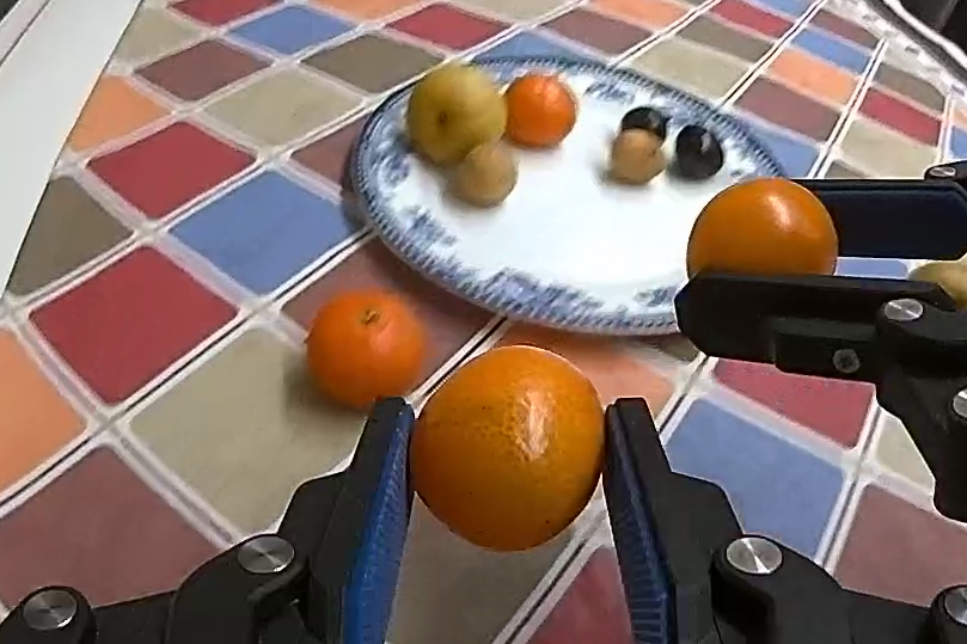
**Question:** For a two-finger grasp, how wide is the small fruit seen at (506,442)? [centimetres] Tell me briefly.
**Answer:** Something like 3.2 centimeters.

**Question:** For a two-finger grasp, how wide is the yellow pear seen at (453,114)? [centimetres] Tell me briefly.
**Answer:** Something like 4.9 centimeters.

